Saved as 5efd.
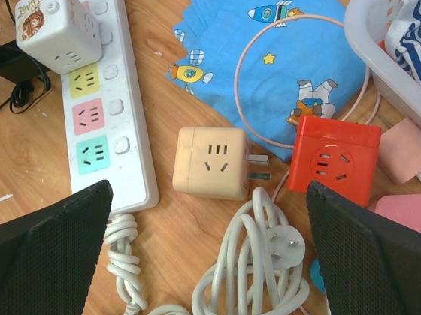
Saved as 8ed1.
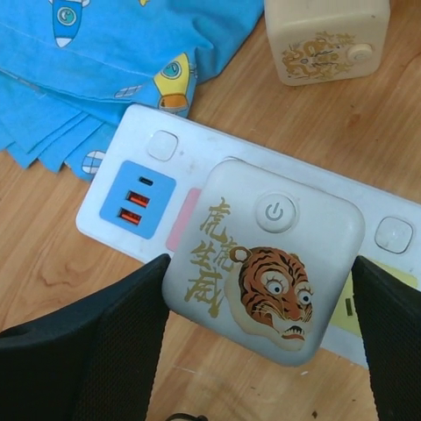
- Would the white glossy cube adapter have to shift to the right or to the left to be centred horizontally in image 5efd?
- right
